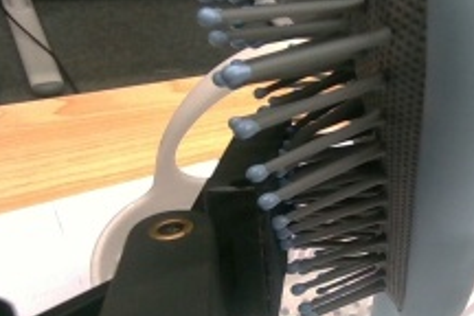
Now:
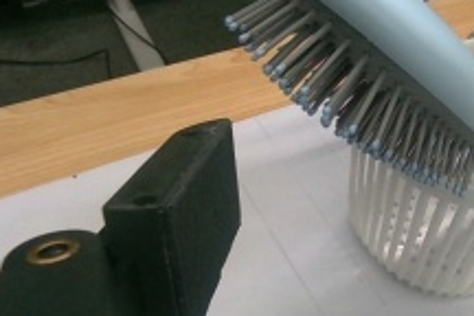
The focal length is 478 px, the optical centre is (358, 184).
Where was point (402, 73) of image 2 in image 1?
moved
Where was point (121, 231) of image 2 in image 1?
on the gripper
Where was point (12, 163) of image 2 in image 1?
out of view
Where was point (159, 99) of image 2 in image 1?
out of view
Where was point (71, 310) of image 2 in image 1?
on the gripper
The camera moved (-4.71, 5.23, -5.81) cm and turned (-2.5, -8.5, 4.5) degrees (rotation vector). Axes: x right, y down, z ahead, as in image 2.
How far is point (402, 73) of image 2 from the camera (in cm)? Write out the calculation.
Match in image 1: it moved, so can't triangulate
Depth by eye ~ 11.6 cm
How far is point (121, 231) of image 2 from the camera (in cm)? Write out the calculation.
Match in image 1: it moves with the camera, so can't triangulate
Depth by eye ~ 7.4 cm
